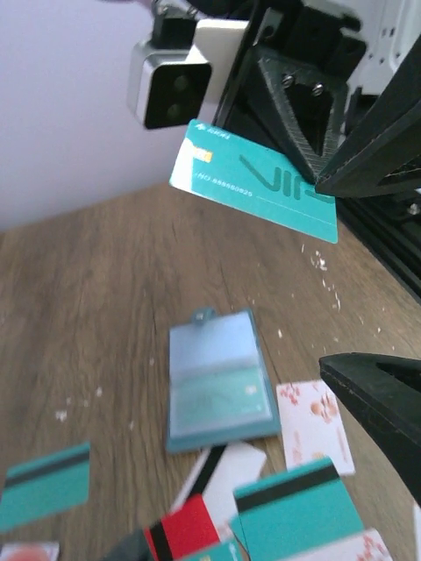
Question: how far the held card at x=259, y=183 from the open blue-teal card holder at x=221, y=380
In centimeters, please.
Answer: 23.6

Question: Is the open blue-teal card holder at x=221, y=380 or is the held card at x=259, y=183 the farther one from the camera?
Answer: open blue-teal card holder

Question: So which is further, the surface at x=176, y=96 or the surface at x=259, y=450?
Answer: surface at x=259, y=450

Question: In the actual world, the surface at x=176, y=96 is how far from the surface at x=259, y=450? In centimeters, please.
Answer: 28.7

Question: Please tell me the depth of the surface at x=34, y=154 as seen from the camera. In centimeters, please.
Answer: 71.4

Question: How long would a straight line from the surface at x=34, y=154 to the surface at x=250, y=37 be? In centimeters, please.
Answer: 65.8

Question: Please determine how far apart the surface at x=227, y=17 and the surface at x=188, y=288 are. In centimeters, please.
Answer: 31.7

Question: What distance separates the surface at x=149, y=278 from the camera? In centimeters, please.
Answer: 51.8

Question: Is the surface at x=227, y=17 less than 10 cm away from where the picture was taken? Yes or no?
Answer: No.

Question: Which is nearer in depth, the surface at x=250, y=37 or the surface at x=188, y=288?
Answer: surface at x=250, y=37

